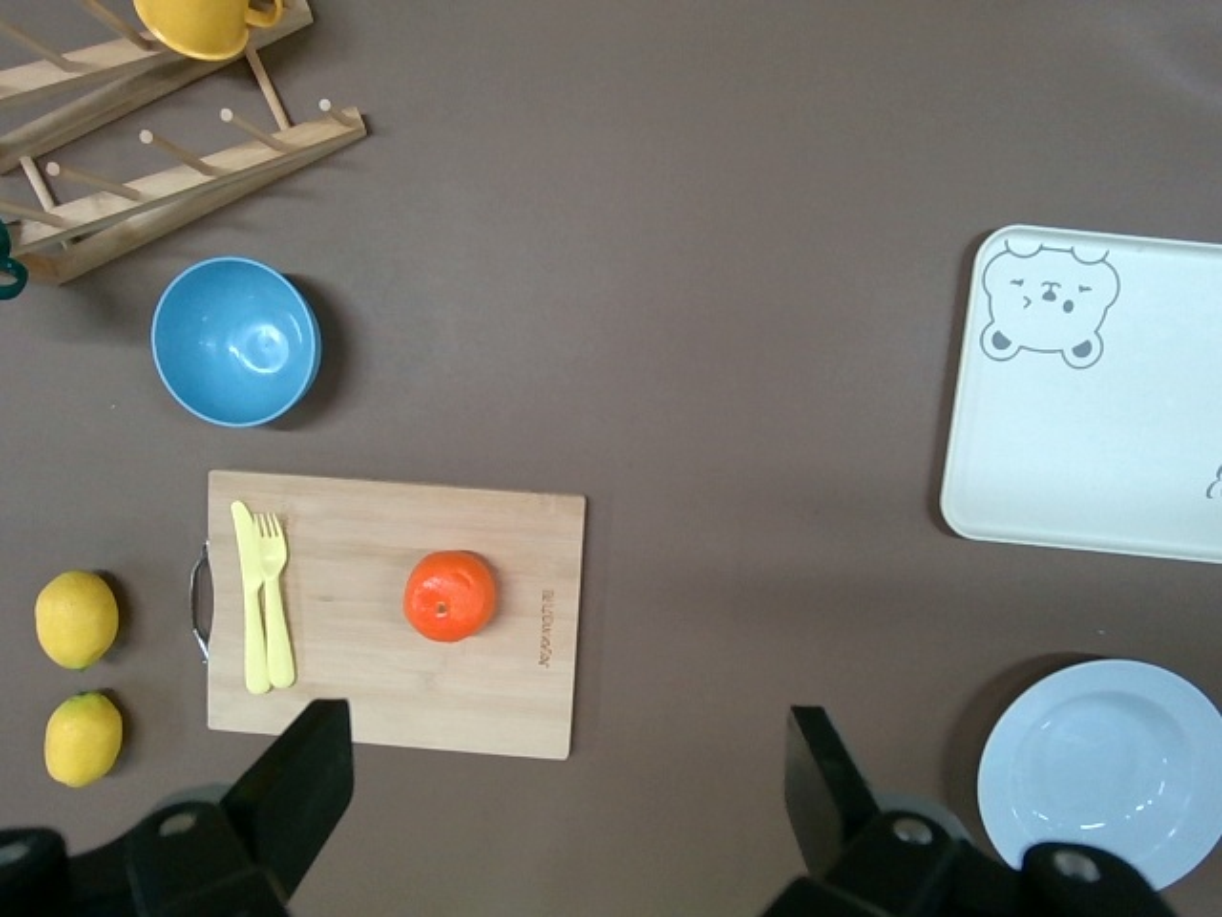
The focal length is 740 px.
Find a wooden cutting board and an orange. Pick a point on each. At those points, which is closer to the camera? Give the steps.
Wooden cutting board: pixel (489, 692), depth ≈ 65.8 cm
Orange: pixel (451, 587), depth ≈ 59.2 cm
Compare the depths: 59.2 < 65.8
Closer to the camera: orange
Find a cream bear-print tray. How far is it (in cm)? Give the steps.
Location: (1083, 447)
Opposite edges: (1079, 547), (1109, 235)
Size in pixels = √((1109 − 1079)² + (547 − 235)²) = 313 px
Real size ≈ 26.4 cm
Depth = focal length × real size / size in pixels = 740 × 26.4 / 313 = 62.4 cm
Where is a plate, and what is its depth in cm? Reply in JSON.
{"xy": [1100, 759], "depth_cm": 65.4}
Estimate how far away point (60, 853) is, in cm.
9.9
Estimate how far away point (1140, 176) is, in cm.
60.9
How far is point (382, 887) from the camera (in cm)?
68.9
